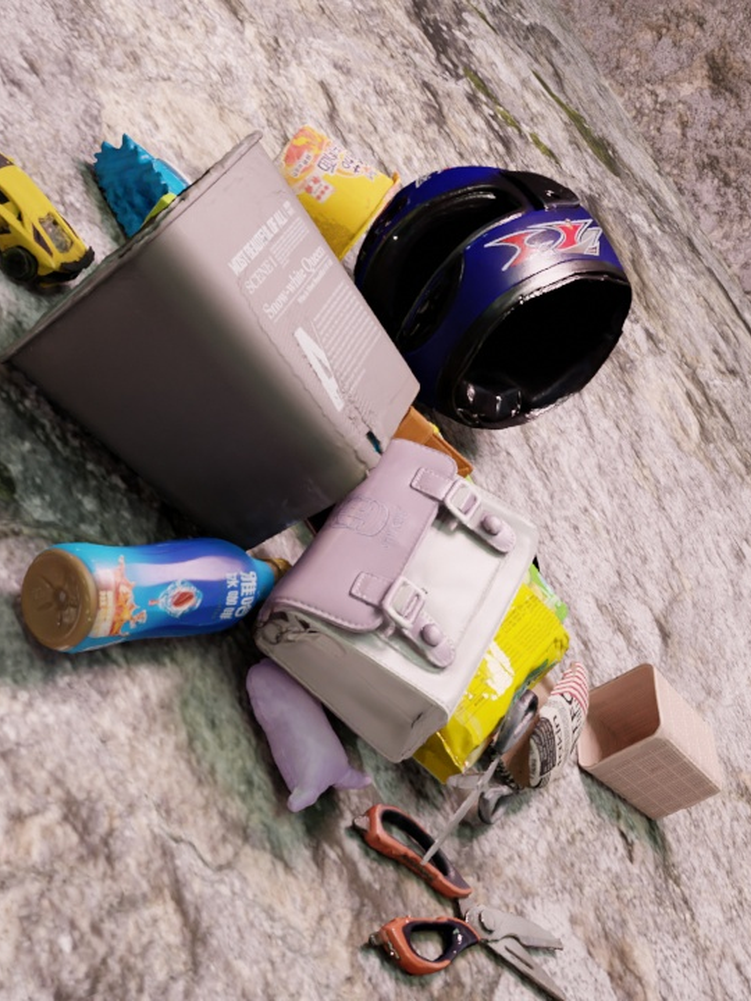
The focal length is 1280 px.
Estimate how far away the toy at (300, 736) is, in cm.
86.3
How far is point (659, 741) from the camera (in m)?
1.131
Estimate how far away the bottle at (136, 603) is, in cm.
82.9
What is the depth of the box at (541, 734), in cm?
109.1
